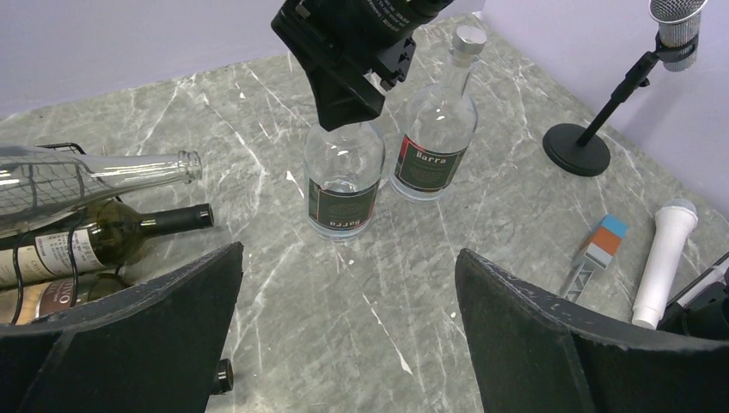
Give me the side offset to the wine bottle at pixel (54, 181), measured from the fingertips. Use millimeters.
Around 275 mm to the left.
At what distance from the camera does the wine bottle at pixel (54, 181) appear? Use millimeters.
Estimated at 332 mm.
